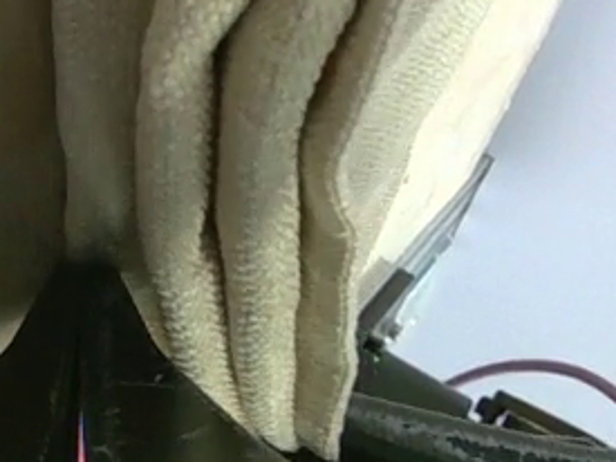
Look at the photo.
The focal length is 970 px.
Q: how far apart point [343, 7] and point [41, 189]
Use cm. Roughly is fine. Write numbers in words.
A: five centimetres
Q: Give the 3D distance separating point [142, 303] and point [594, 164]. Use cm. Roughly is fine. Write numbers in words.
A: sixty-seven centimetres
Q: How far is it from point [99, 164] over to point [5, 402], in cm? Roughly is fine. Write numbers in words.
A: three centimetres
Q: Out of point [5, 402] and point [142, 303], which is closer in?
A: point [5, 402]
